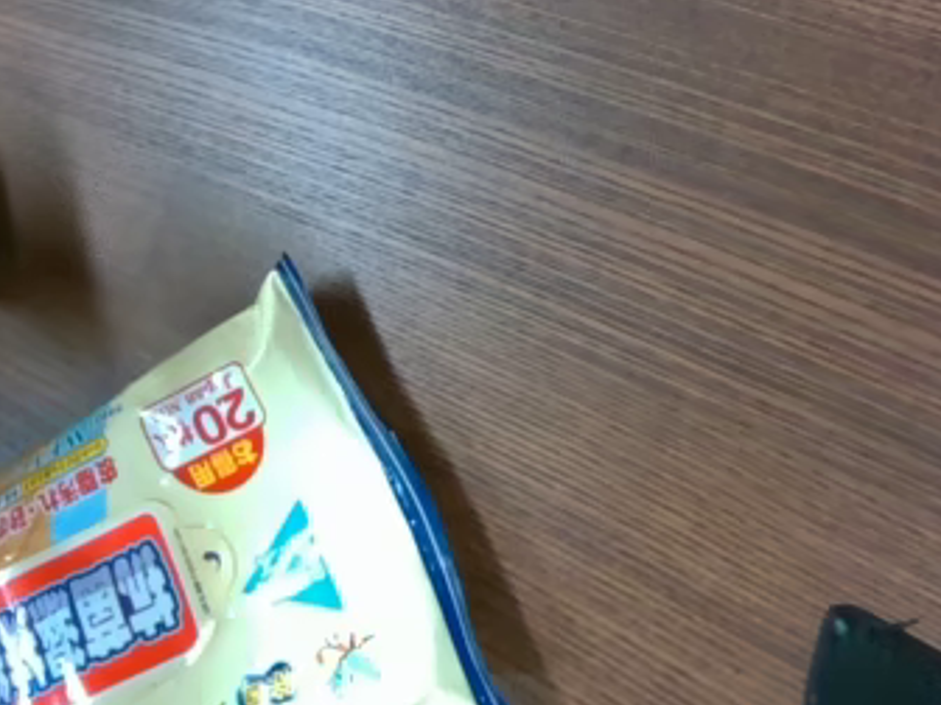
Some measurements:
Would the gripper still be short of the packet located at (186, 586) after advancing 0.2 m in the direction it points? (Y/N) N
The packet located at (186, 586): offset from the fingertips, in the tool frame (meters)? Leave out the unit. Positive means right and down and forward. -0.056, 0.113, 0.138
